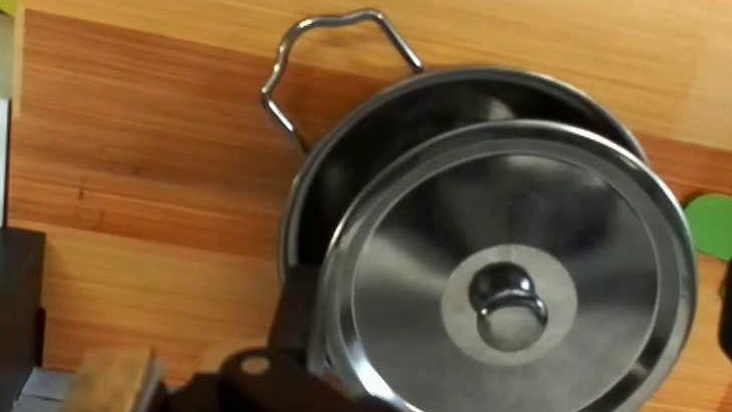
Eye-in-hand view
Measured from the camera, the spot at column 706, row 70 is 20 cm away.
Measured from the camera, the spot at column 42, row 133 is 20 cm away.
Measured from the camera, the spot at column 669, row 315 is 18 cm away.
